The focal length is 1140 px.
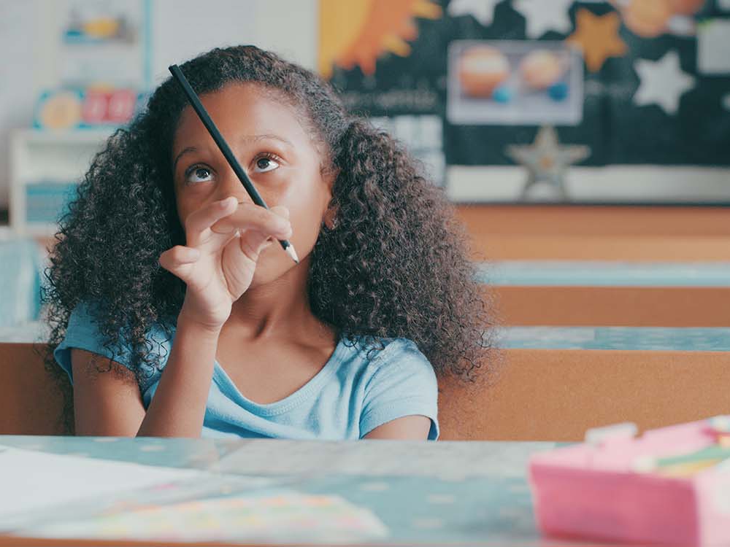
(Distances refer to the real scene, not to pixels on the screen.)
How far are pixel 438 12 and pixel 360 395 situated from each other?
4.16 metres

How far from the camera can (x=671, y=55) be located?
5.06 meters

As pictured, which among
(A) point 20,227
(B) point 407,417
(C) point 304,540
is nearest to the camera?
(C) point 304,540

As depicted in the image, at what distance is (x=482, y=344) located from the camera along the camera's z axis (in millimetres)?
1216

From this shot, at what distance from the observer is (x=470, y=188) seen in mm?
5159

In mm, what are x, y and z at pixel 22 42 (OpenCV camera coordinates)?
(-1593, -1074, 5288)

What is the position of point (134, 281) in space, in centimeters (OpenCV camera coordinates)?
(-25, 1, 123)

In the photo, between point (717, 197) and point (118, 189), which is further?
point (717, 197)

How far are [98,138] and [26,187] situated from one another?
0.41 m

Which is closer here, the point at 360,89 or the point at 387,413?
the point at 387,413

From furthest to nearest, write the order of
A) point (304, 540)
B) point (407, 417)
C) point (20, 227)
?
point (20, 227)
point (407, 417)
point (304, 540)

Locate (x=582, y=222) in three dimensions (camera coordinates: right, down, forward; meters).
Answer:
(0.70, -0.16, 3.67)

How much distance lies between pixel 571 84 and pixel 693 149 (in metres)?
0.61

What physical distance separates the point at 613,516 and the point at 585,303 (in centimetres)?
119

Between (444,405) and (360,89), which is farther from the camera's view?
(360,89)

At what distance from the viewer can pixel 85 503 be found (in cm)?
55

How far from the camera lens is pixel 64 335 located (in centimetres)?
122

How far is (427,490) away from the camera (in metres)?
0.56

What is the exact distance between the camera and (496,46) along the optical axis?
514cm

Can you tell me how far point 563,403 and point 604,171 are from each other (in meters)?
4.07

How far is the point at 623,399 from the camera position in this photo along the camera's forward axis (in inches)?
44.9

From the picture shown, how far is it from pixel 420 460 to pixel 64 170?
488cm

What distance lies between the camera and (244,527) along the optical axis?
1.62ft
